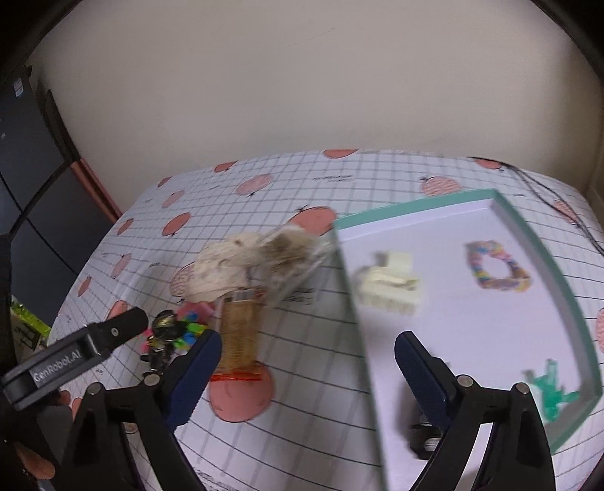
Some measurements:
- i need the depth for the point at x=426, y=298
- 193 millimeters
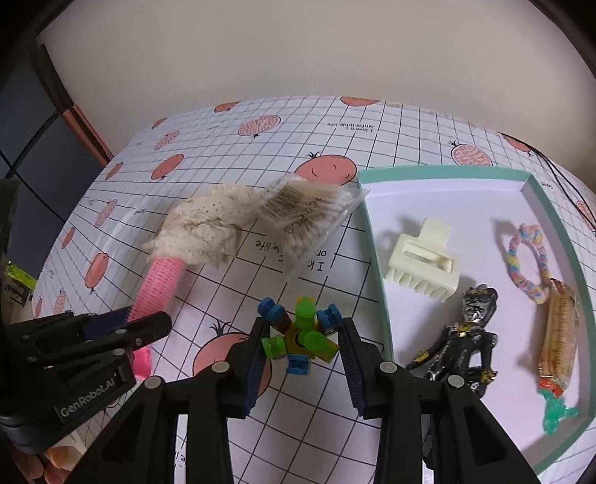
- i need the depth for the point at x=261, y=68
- 403 millimeters
